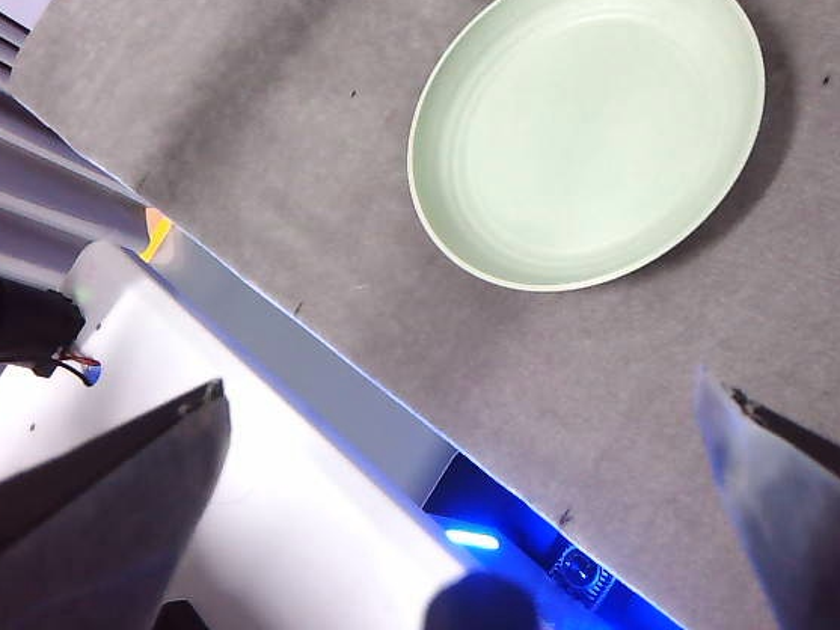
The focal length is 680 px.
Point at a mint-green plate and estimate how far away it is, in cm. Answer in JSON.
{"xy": [587, 118], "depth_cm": 38.8}
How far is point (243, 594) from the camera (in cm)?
39.6
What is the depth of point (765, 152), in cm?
33.5
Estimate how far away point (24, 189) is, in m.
1.411
